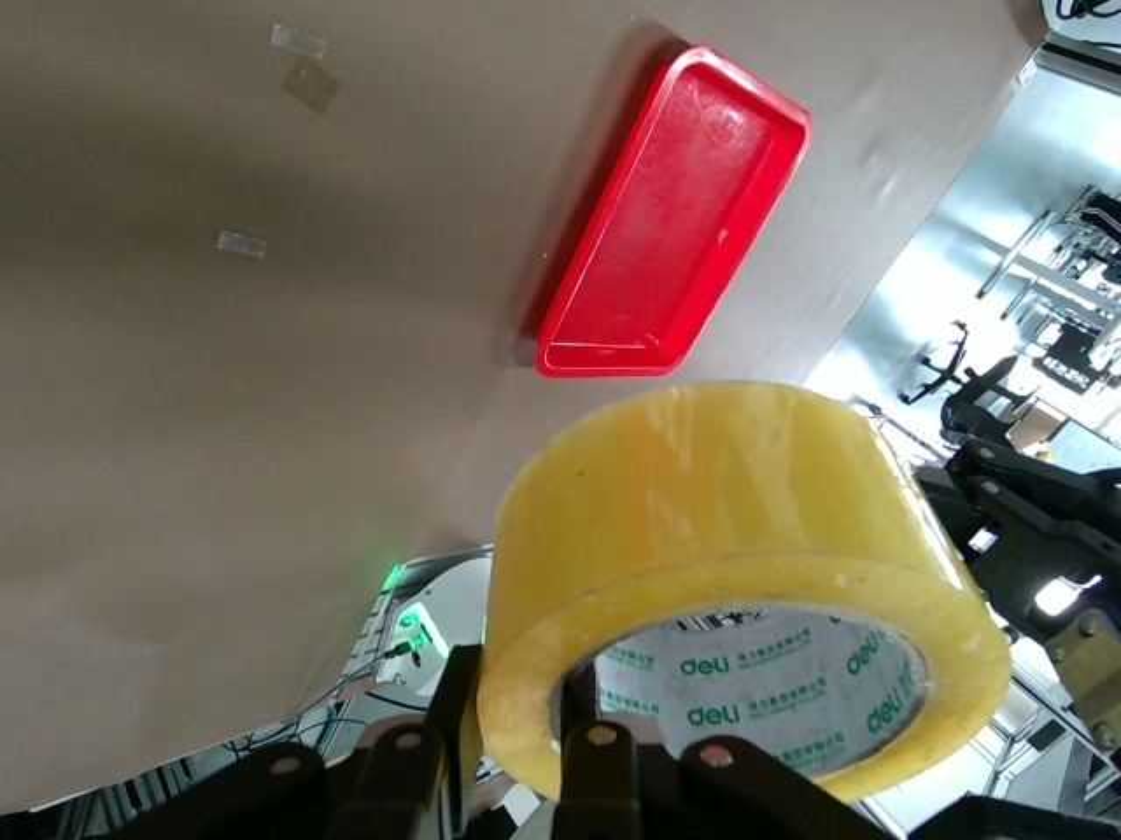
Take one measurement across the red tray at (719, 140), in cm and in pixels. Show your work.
Actual span ≈ 34.0 cm
Edges: (600, 375), (749, 76)
Span in the image = √((749 − 600)² + (375 − 76)²) = 334 px
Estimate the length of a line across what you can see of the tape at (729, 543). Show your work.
Actual span ≈ 9.1 cm
Edges: (491, 589), (978, 592)
Span in the image = √((978 − 491)² + (592 − 589)²) = 487 px
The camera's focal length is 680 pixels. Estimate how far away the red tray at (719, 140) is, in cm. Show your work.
Distance from the camera = focal length × actual span / span in the image = 680 × 34.0 / 334 = 69.2 cm
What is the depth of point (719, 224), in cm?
79.1
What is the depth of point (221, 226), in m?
0.437
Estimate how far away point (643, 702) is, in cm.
18.5
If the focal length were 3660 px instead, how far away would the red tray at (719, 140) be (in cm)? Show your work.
Distance from the camera = focal length × actual span / span in the image = 3660 × 34.0 / 334 = 372.6 cm
